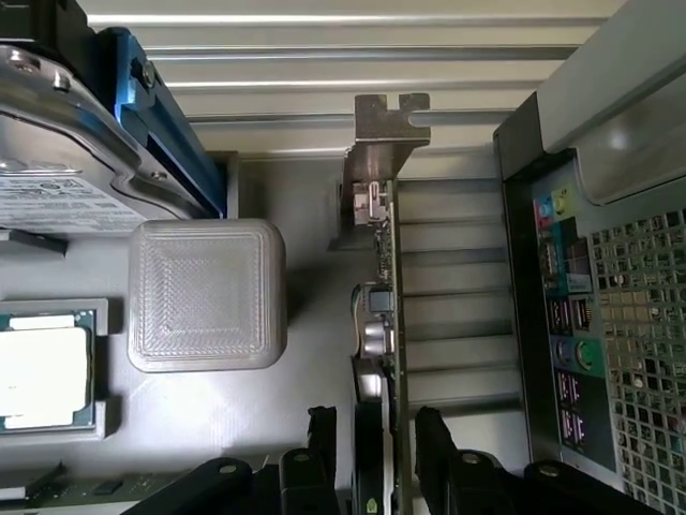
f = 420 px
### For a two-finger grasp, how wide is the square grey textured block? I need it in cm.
2.9

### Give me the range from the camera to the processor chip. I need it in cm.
18.9

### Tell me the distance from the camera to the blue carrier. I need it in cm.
11.2

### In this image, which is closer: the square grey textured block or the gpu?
square grey textured block

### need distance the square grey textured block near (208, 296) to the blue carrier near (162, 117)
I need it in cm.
6.2

